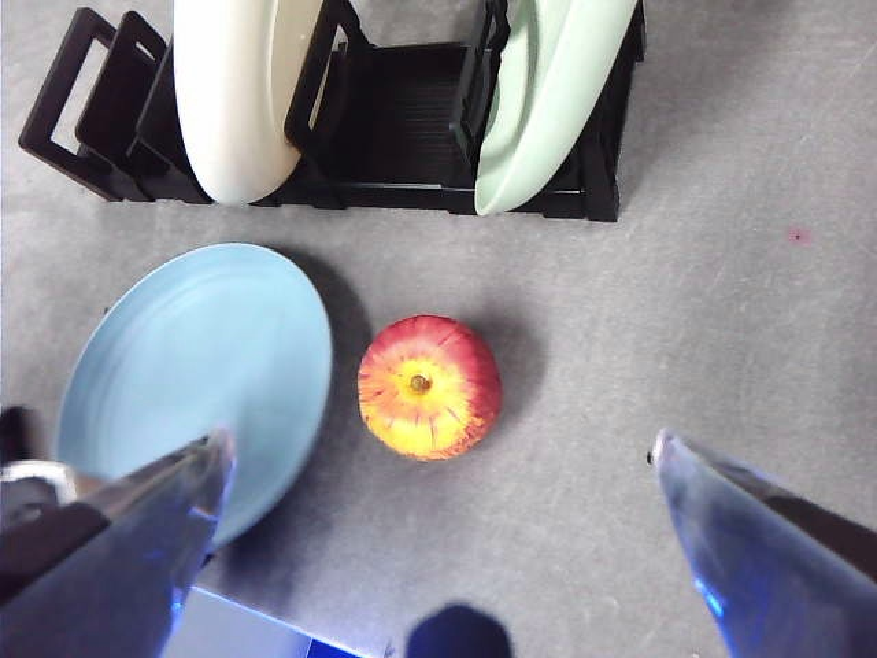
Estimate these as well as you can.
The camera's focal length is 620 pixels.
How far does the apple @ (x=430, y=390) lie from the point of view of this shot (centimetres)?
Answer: approximately 28.8 cm
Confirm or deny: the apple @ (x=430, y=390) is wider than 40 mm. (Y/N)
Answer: Y
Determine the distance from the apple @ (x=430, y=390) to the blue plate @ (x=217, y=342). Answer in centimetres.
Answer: approximately 19.5 cm
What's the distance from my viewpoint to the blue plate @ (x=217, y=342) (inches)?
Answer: approximately 16.3 in
